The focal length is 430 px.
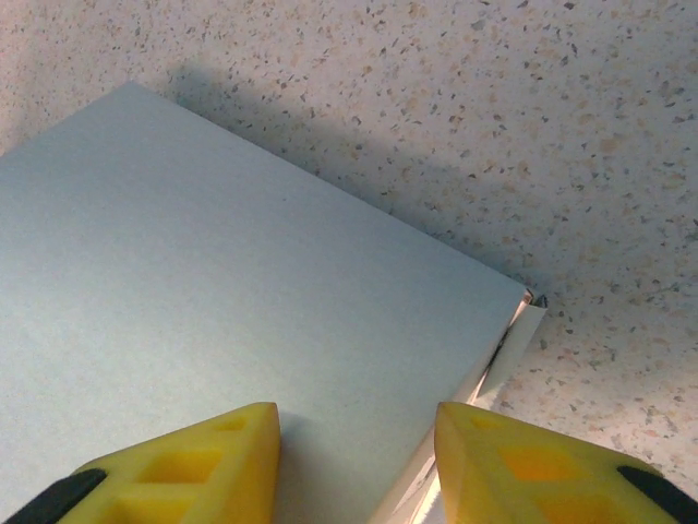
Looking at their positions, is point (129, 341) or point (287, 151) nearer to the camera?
point (129, 341)

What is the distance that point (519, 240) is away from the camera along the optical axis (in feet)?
0.455

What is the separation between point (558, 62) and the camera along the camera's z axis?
0.432ft

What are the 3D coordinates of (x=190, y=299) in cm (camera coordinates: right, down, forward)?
(-4.5, 0.9, 11.9)

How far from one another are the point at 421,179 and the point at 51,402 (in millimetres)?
129

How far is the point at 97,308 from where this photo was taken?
0.118 meters

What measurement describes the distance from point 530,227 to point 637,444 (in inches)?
2.80

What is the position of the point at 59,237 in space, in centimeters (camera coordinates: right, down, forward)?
(-9.2, -0.9, 13.3)

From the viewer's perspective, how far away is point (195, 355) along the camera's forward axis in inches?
4.31

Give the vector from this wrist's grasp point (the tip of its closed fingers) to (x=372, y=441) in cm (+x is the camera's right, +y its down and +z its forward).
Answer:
(0.3, 0.4, 0.2)

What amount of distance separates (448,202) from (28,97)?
1.017 feet

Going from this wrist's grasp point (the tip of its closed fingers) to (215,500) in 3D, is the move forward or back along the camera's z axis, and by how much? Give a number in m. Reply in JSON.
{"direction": "back", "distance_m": 0.035}

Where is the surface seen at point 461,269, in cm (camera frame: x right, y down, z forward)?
(3.2, 0.1, 12.3)

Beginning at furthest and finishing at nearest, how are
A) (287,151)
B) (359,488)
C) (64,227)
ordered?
(287,151) > (64,227) > (359,488)

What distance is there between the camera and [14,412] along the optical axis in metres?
0.103

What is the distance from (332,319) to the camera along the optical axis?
0.113 meters

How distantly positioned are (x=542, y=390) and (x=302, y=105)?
0.142 meters

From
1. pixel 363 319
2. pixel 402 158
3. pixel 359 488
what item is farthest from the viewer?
pixel 402 158

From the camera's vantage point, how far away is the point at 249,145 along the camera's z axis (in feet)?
0.516

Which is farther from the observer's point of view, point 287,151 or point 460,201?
point 287,151

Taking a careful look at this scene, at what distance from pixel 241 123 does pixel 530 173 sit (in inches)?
5.08

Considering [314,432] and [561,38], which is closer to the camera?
[314,432]

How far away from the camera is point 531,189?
137mm

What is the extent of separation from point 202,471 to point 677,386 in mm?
126

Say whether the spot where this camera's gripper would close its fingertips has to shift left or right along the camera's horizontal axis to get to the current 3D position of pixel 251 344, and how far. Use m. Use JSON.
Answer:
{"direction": "left", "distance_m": 0.027}

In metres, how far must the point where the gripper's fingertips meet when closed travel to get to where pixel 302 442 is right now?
0.013

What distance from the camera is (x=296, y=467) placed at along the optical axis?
9.2cm
